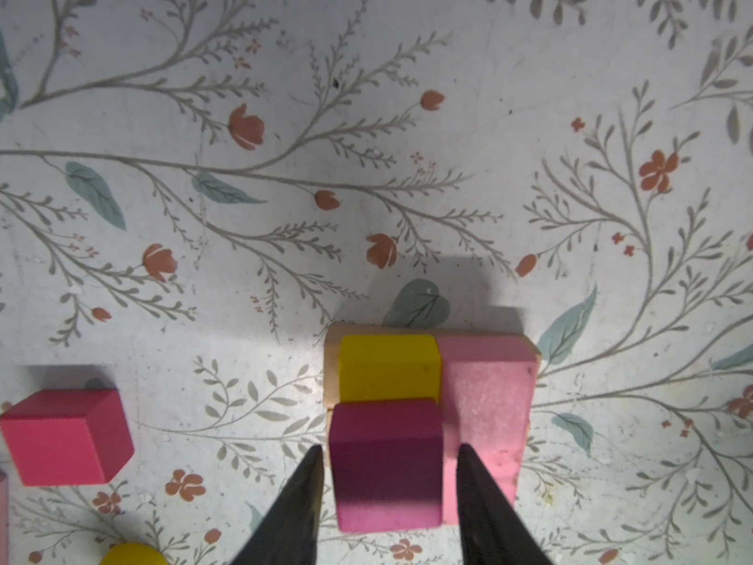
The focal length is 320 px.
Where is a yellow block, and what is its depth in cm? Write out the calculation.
Location: (389, 367)
Edge pixels: (338, 368), (441, 368)
Span in the image = 441 - 338 = 103 px
Actual span ≈ 3.0 cm
Depth = focal length × actual span / span in the image = 320 × 3.0 / 103 = 9.3 cm
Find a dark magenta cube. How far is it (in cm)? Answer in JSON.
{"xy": [387, 465], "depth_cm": 8.3}
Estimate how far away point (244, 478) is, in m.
0.138
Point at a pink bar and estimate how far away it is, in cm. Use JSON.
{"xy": [488, 415], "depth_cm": 9.8}
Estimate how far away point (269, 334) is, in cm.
12.0
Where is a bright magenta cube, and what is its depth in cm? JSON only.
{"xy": [67, 434], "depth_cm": 11.2}
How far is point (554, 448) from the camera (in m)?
0.139
